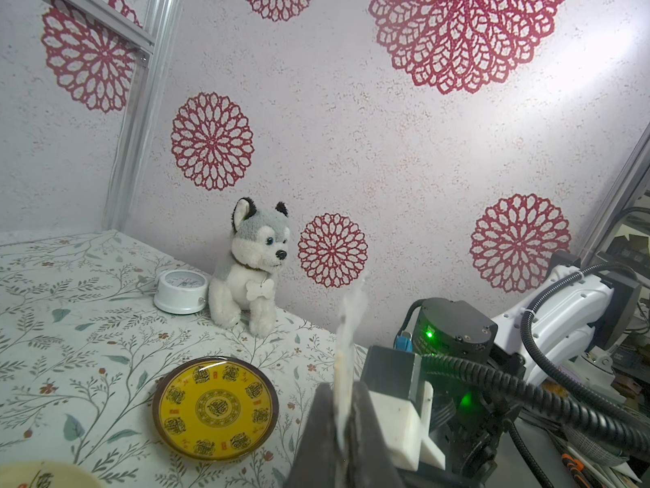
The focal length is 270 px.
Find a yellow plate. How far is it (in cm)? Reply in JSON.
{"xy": [216, 399], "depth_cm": 36.7}
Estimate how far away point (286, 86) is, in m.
0.636
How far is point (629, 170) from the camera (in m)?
0.549
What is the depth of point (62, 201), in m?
0.587
